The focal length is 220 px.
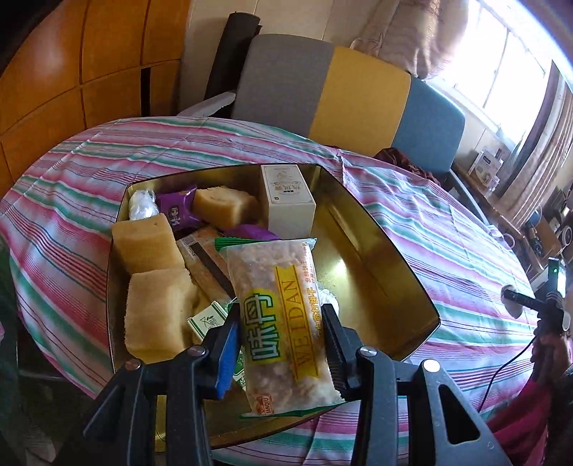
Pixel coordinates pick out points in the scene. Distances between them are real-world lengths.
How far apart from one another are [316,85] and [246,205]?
865 millimetres

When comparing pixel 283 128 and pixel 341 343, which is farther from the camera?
pixel 283 128

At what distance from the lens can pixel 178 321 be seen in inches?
5.84

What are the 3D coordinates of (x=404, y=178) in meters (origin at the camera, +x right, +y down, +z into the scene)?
(0.328, -0.192, 0.503)

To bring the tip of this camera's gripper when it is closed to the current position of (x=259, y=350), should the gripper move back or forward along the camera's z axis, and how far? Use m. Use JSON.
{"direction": "back", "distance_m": 0.034}

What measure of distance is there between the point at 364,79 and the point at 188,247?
1.004 metres

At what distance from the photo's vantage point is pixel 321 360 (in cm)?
9.4

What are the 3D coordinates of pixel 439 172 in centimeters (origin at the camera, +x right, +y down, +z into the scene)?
(81.5, -39.7, 86.8)

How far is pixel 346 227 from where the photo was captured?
293 mm

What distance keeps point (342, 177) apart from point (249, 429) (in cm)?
40.9

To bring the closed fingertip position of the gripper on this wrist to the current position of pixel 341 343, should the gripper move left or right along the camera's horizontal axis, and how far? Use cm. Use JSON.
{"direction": "right", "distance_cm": 2.4}

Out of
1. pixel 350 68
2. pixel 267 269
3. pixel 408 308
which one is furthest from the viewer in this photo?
pixel 350 68

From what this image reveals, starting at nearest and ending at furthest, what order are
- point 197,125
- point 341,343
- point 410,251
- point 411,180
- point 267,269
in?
point 341,343
point 267,269
point 410,251
point 197,125
point 411,180

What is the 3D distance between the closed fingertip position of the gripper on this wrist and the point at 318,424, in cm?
11.9

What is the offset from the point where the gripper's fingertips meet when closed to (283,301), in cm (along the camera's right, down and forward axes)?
(0.1, -1.0, -2.5)

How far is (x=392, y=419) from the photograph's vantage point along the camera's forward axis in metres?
0.041

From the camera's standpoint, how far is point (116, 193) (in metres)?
0.273

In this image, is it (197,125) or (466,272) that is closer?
(466,272)

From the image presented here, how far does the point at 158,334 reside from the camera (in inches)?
4.92

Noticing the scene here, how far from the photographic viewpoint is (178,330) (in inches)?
5.64

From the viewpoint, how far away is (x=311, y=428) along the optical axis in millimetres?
140

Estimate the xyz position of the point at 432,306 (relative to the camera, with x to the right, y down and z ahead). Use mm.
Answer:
(153, 57, 180)

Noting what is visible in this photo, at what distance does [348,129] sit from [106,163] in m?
0.921

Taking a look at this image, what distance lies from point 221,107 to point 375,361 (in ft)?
3.179

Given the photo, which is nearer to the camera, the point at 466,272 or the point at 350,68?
the point at 466,272

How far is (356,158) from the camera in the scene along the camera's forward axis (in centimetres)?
55.0

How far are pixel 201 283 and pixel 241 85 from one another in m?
1.003
